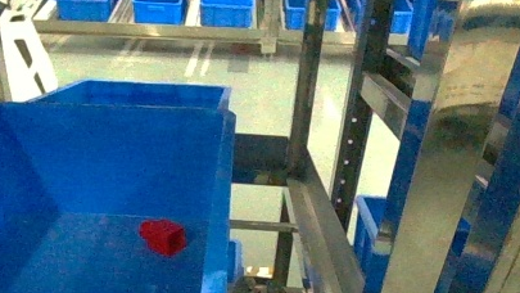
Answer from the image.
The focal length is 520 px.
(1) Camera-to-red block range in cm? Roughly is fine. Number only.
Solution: 64
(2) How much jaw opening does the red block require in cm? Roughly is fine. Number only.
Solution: 6
